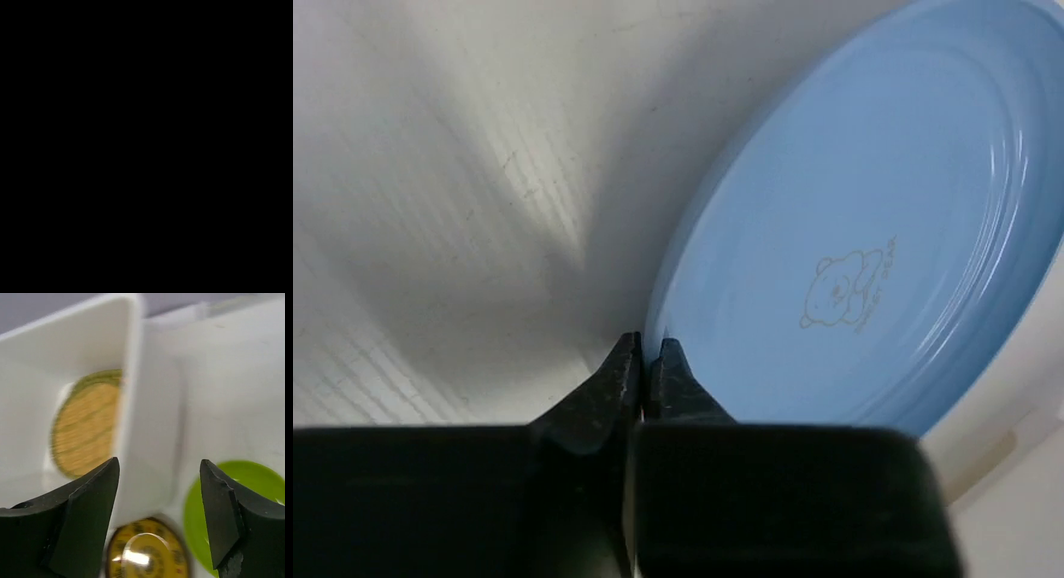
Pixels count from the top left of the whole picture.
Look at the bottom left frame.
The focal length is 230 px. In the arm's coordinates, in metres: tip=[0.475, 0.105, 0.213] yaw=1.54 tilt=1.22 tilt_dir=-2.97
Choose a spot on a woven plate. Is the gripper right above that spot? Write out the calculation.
Woven plate: at (86, 435)
Where the gripper would land: (234, 486)
Offset right in the image ≈ -0.230 m
Offset up in the image ≈ 0.089 m
Image right, in the arm's axes = (cos(yaw), sin(yaw)) = (cos(1.54), sin(1.54)) = (0.031, 1.000)
Image up, in the arm's axes = (-sin(yaw), cos(yaw)) = (-1.000, 0.031)
Move = offset right * image right + offset up * image up = -0.230 * (0.031, 1.000) + 0.089 * (-1.000, 0.031) = (-0.096, -0.227) m
Target = tip + move = (0.475, 0.105) + (-0.096, -0.227) = (0.379, -0.122) m
Distance to move = sqrt((-0.096)^2 + (-0.227)^2) = 0.246 m
Lined up (within 0.02 m)? 0.246 >= 0.02, so no
